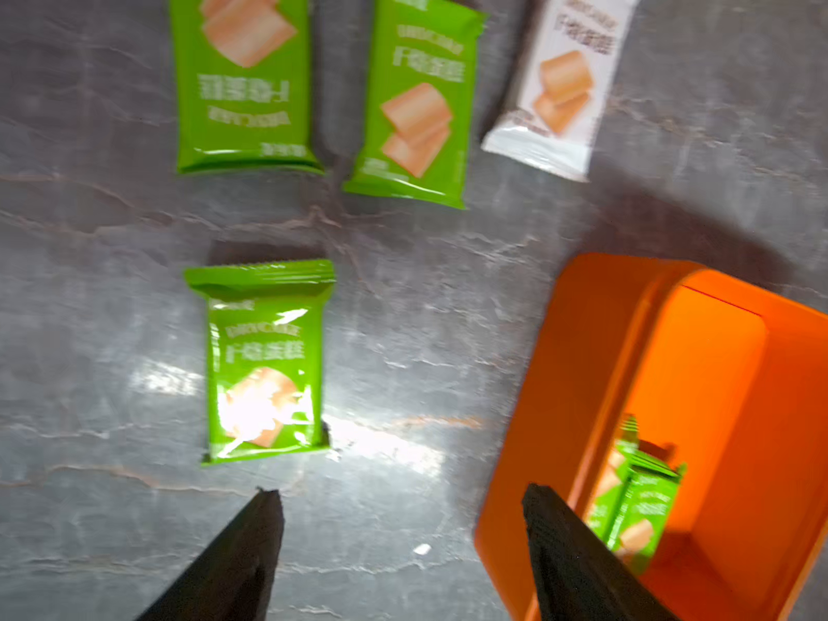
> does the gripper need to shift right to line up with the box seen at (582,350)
Yes.
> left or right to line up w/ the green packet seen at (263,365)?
Left.
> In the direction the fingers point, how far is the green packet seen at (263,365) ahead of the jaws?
Around 2.2in.
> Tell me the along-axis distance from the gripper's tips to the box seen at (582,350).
Around 2.9in.
